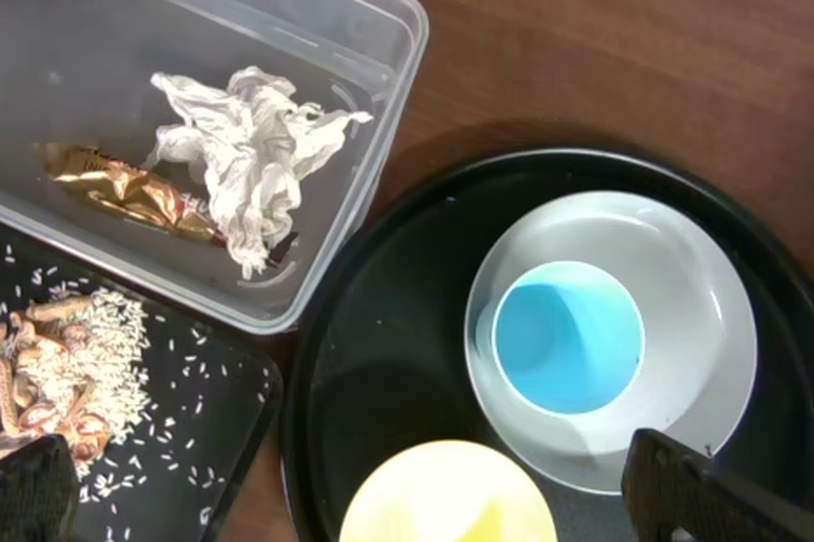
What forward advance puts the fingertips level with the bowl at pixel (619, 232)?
Still 27.8 centimetres.

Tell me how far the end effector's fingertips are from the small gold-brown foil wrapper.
approx 29.4 centimetres

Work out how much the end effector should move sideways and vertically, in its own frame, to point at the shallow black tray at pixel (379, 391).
Shift 1.5 centimetres right and 16.0 centimetres down.

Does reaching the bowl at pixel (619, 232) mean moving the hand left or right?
Right, judging by the image.

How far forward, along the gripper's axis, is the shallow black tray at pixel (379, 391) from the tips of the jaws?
21.7 centimetres from the fingertips.

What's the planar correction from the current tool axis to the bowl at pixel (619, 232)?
The gripper should go 17.6 centimetres right and 7.6 centimetres down.

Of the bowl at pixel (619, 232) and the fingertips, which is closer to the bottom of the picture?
The fingertips are closer to the bottom edge than the bowl at pixel (619, 232).

